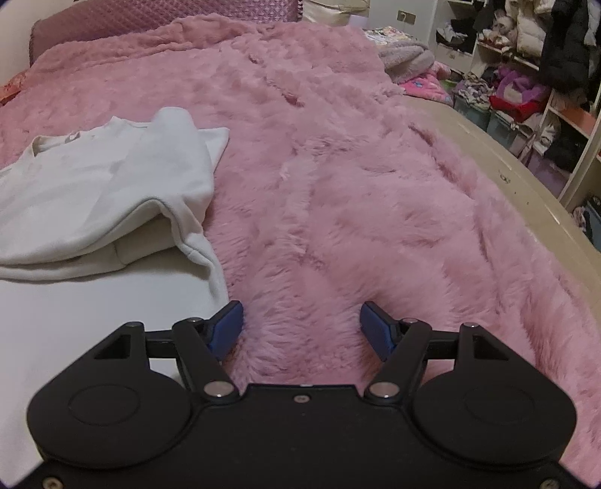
depth of the point at (392, 167): 10.3 inches
the point at (362, 108) camera distance: 15.8 inches
Distance (the point at (454, 26), the point at (85, 346)): 93.3 inches
the point at (85, 346) camera range: 4.6 inches
the point at (424, 441) depth: 1.6 inches
depth reading for the point at (359, 166): 10.0 inches
the point at (454, 26) depth estimate: 51.9 inches
Distance (the point at (362, 108), the point at (392, 167)): 7.8 inches
